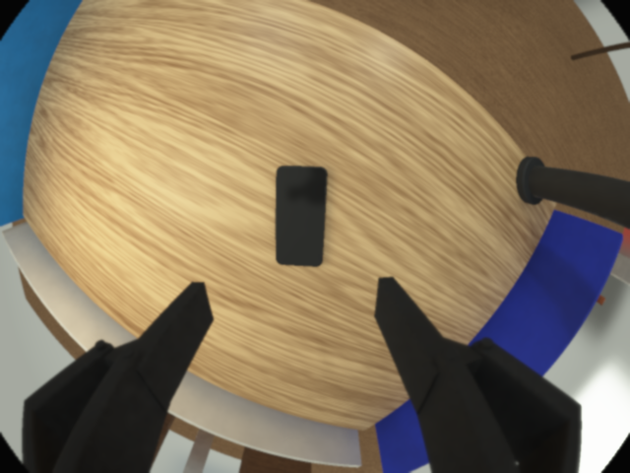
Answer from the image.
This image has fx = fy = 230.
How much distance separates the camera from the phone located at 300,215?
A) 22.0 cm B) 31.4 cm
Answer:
B
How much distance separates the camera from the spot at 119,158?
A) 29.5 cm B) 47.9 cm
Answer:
A
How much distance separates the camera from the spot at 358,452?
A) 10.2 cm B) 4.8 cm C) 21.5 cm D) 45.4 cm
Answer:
D
